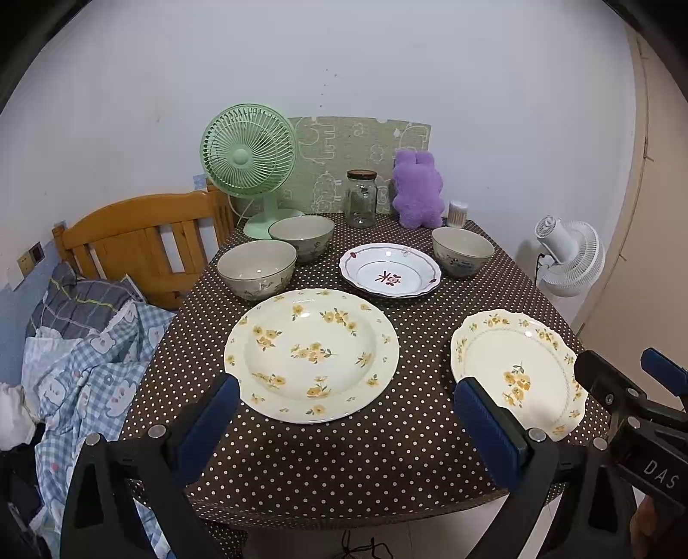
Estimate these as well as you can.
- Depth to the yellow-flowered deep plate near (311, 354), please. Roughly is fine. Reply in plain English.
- The yellow-flowered deep plate near (311, 354) lies at roughly 13 in from the camera.
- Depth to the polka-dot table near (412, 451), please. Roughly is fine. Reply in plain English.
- The polka-dot table near (412, 451) lies at roughly 9 in from the camera.
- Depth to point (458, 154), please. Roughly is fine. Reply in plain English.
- Point (458, 154) lies at roughly 25 in from the camera.
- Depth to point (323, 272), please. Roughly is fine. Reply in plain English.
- Point (323, 272) lies at roughly 19 in from the camera.
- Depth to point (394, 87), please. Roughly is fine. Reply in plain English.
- Point (394, 87) lies at roughly 21 in from the camera.
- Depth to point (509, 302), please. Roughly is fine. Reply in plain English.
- Point (509, 302) lies at roughly 17 in from the camera.
